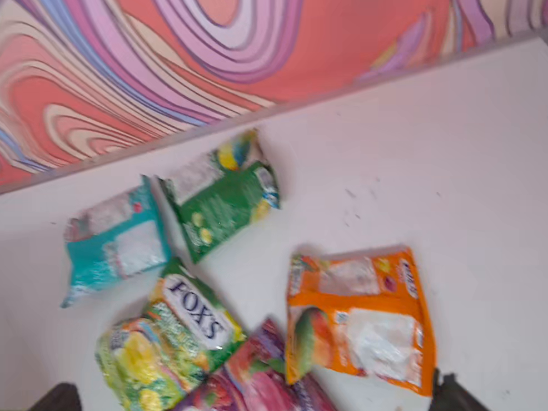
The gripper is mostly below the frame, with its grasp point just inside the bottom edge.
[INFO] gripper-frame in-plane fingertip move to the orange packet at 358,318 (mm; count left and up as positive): (-100, -179)
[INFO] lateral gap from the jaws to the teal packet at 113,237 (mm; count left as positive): 189
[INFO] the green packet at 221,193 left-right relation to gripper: left
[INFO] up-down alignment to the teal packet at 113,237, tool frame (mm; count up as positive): -187
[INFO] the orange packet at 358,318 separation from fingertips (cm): 29
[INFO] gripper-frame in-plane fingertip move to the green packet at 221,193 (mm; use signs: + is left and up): (45, -132)
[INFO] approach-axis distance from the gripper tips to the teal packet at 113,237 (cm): 35
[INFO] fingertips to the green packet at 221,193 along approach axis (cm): 37
